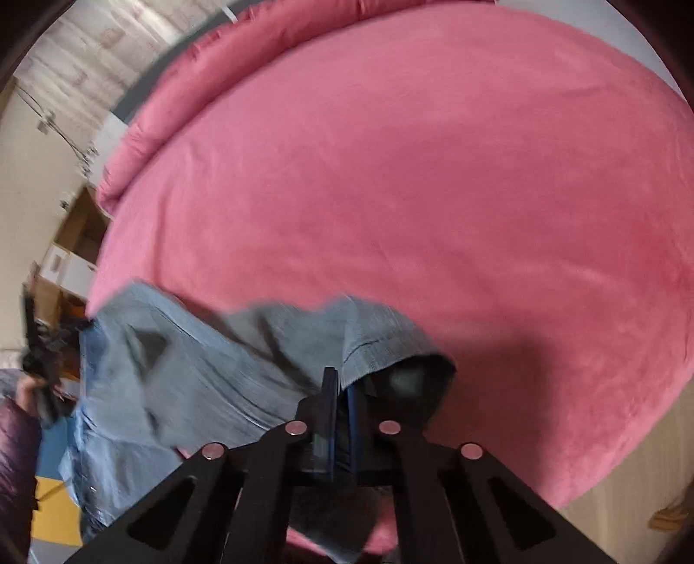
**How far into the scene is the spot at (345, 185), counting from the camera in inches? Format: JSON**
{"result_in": 7.1}

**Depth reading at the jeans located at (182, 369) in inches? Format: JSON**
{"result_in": 7.4}

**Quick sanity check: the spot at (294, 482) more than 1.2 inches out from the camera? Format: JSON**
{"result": true}

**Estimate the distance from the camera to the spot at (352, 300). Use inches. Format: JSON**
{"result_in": 5.7}

